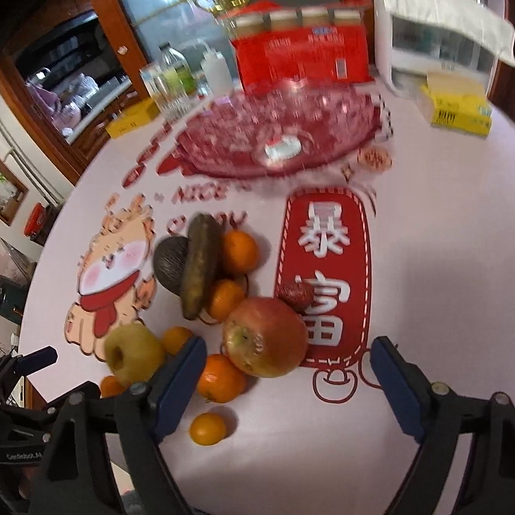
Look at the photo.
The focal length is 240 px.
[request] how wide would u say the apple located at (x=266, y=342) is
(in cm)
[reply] I'd put it at 6.7 cm.
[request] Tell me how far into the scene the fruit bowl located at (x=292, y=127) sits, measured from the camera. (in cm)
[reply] It's roughly 35.0 cm from the lens.
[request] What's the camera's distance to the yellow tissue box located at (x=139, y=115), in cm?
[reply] 46.5 cm, roughly.
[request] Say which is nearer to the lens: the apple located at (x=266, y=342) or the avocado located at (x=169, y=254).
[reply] The apple, by the look of it.
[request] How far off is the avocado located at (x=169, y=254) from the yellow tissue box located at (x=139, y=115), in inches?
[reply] They're about 22.3 in apart.
